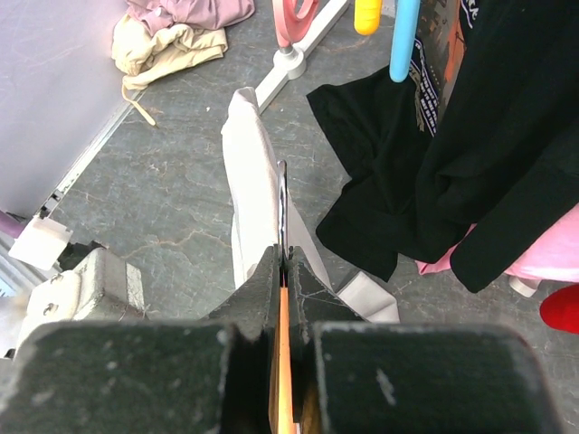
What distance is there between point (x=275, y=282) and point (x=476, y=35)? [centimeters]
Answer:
approx 25.0 centimeters
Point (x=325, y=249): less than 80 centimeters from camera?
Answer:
yes
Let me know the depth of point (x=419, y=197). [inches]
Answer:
15.9 inches.
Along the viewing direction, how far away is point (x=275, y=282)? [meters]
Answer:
About 0.103 meters.
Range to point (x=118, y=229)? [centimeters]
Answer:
It's about 62.3 centimeters away.
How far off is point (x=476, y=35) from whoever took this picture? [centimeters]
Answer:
Approximately 24.9 centimeters.
